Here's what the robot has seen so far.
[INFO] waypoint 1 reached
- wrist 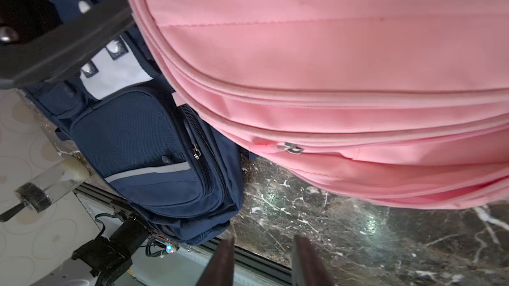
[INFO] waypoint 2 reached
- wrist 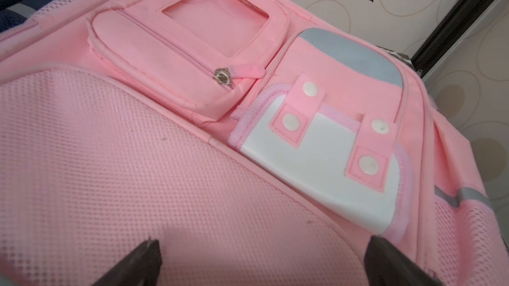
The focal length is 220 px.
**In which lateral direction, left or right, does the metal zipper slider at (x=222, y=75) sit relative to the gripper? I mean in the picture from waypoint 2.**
Left

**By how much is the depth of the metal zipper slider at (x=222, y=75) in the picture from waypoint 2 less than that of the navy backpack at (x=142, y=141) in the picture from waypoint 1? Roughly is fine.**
13 centimetres

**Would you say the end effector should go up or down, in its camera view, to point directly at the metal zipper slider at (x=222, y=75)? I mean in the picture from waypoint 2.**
Up

